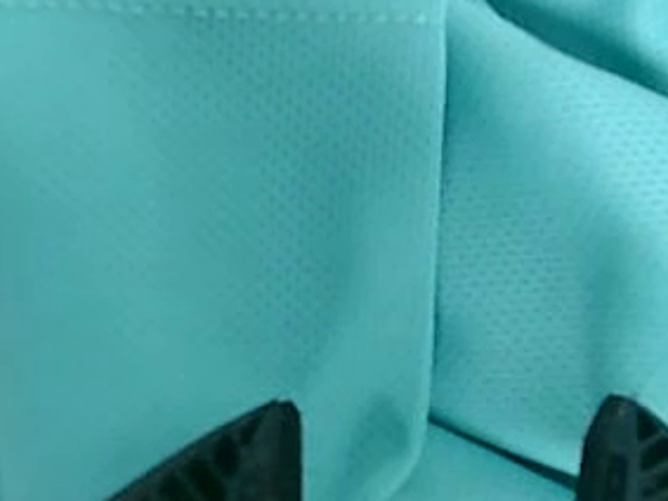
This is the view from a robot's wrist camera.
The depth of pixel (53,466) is 13.7 cm.
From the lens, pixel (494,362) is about 13.4 cm away.
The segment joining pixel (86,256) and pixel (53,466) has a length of 2.6 cm.
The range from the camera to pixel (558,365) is 13.3 cm.
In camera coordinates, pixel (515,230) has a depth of 14.0 cm.
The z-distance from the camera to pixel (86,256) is 13.6 cm.
